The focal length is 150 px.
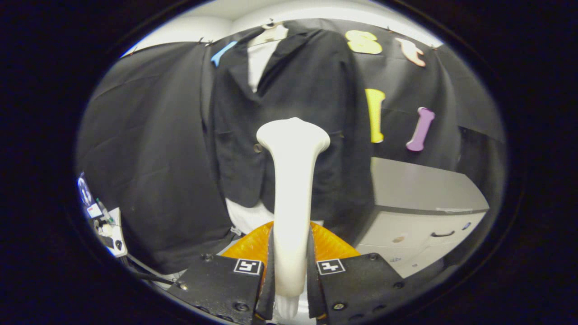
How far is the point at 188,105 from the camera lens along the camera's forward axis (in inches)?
28.25

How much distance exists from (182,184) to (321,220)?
0.97m

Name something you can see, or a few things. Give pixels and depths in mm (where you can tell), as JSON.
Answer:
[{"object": "white hanger", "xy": [270, 35]}, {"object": "white shirt", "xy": [258, 58], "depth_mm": 277}, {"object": "grey drawer cabinet", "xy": [419, 207]}, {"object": "white garment steamer", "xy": [291, 189], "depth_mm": 127}, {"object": "black jacket", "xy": [289, 103], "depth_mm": 284}]

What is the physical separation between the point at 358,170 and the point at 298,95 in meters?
0.23

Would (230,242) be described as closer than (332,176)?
No

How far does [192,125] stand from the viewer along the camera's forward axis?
792 mm

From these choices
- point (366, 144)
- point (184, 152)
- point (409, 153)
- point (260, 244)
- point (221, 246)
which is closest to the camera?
point (260, 244)

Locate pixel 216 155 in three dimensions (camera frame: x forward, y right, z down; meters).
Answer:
(0.407, -0.236, -0.035)

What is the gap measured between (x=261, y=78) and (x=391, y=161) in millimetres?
503

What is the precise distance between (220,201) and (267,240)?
1217mm

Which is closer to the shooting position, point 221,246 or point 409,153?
point 409,153

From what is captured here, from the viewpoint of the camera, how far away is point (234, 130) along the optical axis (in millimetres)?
350

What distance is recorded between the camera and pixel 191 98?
71.8 centimetres

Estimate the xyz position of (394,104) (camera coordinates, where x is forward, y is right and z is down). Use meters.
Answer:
(0.536, 0.513, -0.353)

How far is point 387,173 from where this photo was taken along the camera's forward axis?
0.35 meters

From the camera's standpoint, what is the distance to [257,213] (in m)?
0.39

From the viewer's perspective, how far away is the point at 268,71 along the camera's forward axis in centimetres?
26.3

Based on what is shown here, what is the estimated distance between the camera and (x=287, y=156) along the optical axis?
142mm
